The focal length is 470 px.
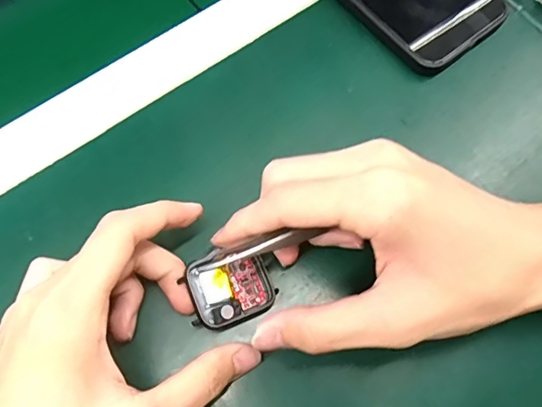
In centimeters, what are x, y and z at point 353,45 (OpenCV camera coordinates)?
(5.5, -10.5, 31.9)

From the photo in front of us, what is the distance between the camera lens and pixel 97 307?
19.1cm

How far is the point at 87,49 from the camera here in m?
0.92

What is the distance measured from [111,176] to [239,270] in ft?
0.32

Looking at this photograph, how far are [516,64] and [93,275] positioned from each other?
29.1cm

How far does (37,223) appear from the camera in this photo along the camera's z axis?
26.9cm

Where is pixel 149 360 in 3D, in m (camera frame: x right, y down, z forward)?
(-0.064, 0.082, 0.243)

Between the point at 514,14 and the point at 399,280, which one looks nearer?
the point at 399,280

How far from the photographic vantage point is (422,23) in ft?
1.03

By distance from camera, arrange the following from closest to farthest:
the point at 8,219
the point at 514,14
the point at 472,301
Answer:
the point at 472,301
the point at 8,219
the point at 514,14

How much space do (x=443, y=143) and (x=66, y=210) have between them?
0.23 metres

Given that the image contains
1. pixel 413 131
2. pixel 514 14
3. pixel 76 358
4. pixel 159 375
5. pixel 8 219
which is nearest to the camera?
pixel 76 358

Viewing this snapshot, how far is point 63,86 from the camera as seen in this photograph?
35.94 inches

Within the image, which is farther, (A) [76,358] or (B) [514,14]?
(B) [514,14]

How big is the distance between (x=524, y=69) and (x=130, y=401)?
0.30m

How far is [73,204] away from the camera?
0.27 meters

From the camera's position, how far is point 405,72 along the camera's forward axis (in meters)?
0.31

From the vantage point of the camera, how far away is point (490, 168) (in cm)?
29.0

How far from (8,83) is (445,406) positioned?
902 millimetres

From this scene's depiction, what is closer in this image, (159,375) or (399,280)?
(399,280)

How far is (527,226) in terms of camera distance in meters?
0.22

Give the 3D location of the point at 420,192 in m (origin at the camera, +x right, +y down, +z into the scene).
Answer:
(0.063, -0.005, 0.205)

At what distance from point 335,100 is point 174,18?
825 mm
